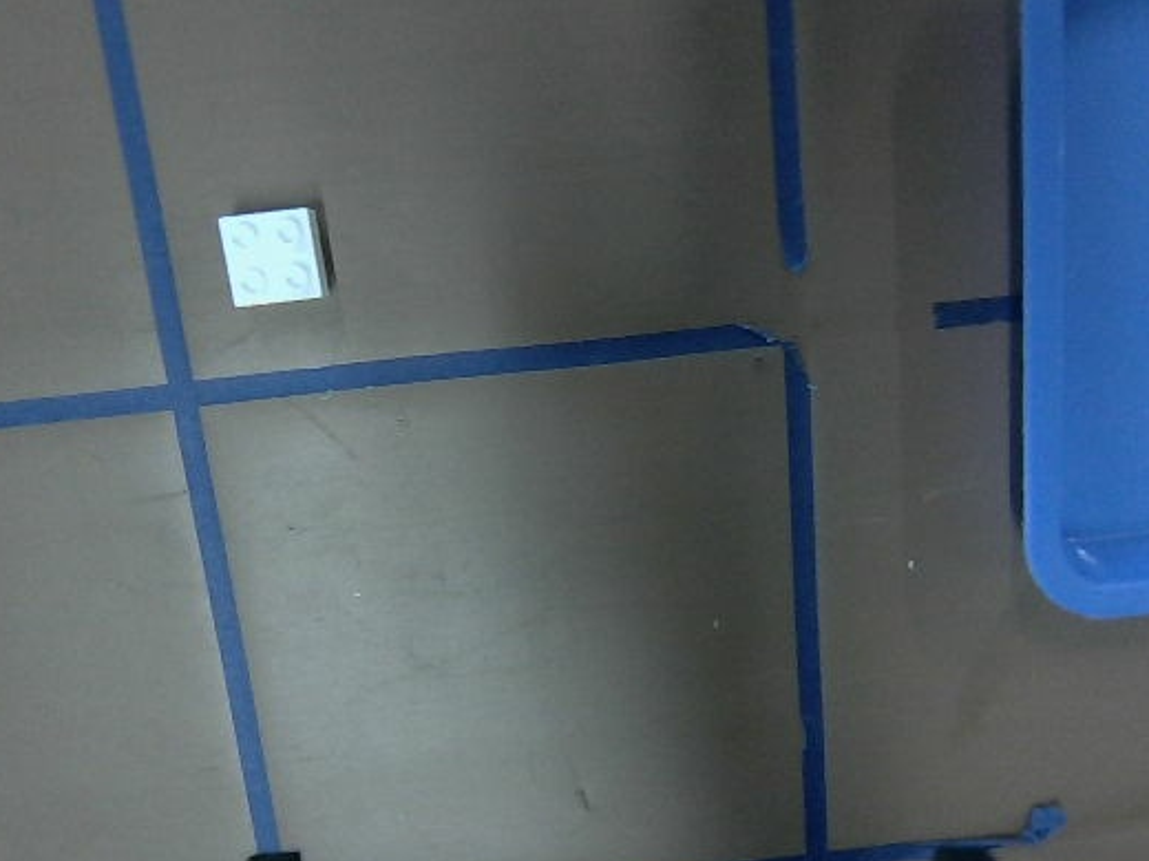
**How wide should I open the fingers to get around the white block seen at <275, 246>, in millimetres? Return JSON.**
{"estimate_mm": 35}

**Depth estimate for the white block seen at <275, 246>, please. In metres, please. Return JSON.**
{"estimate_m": 0.368}

